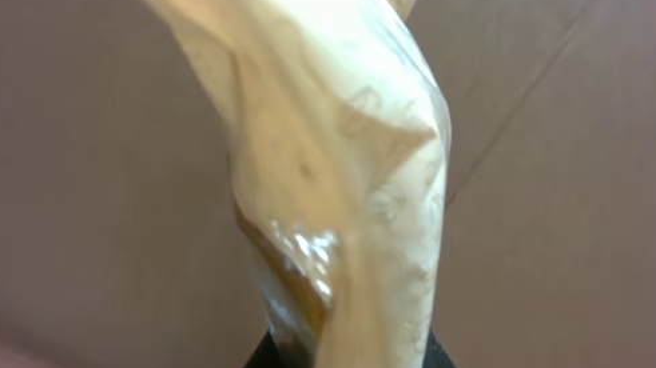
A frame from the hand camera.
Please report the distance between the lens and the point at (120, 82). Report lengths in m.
0.32
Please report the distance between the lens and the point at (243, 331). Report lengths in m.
0.36
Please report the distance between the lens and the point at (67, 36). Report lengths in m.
0.32
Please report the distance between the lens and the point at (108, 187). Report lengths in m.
0.35
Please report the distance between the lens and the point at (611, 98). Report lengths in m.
0.28
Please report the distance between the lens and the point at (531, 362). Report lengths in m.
0.33
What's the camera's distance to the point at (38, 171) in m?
0.35
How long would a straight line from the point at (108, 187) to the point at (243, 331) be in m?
0.16
